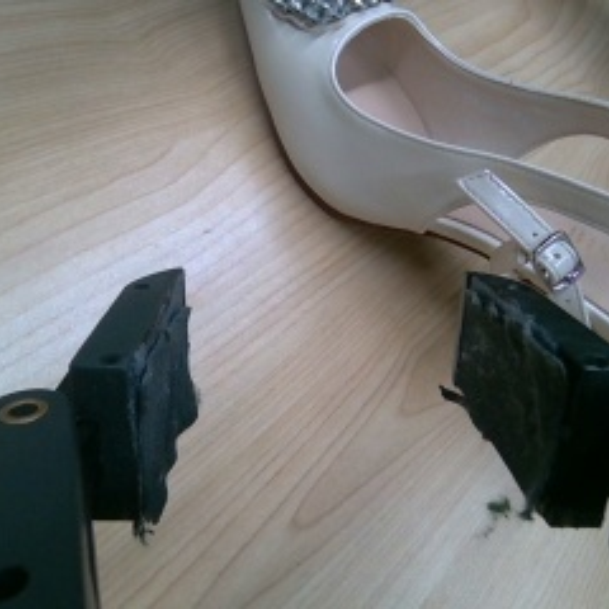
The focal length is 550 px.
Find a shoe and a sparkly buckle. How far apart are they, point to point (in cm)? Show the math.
Shoe: at (412, 140), depth ≈ 18.1 cm
Sparkly buckle: at (554, 257), depth ≈ 15.4 cm
Gap across the image ≈ 5.2 cm
Depth gap = 18.1 - 15.4 = 2.7 cm
Straight-line distance = √(gap across the image² + depth gap²) = √(5.2² + 2.7²) = 5.9 cm
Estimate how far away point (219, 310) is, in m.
0.19
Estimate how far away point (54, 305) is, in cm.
16.7
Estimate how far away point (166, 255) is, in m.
0.19
